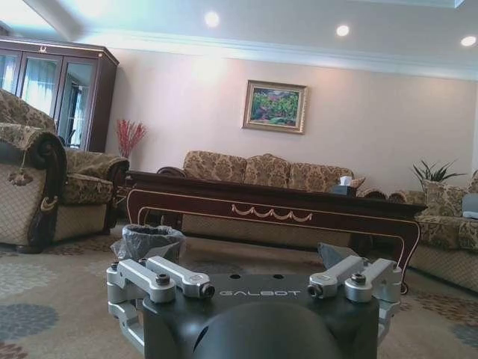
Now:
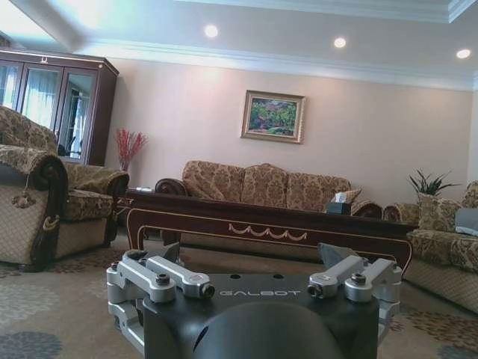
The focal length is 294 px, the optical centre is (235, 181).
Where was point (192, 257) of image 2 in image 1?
[193, 244]
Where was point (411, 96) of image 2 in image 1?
[414, 86]
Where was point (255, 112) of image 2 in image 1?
[256, 102]
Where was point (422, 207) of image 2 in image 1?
[428, 194]
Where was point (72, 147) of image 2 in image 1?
[71, 140]
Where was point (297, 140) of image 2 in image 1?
[299, 130]
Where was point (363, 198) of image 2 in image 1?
[367, 186]
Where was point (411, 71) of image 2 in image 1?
[415, 60]
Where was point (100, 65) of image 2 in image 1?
[100, 54]
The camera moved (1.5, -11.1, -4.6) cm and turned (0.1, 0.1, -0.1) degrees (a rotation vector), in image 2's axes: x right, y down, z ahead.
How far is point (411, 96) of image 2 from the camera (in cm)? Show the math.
In image 1: (414, 86)
Lens distortion: small
Without the rotation = (414, 86) rotated by (-0.1, -0.1, 0.1) degrees = (413, 87)
Parallax in y = 87 - 96 = -9 px, too small to triangulate
Depth by eye ~ 382.8 cm
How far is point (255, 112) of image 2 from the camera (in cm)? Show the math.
In image 1: (256, 102)
Lens distortion: small
Without the rotation = (256, 102) rotated by (-0.1, -0.1, 0.1) degrees = (256, 103)
Parallax in y = 103 - 112 = -9 px, too small to triangulate
Depth by eye ~ 387.9 cm
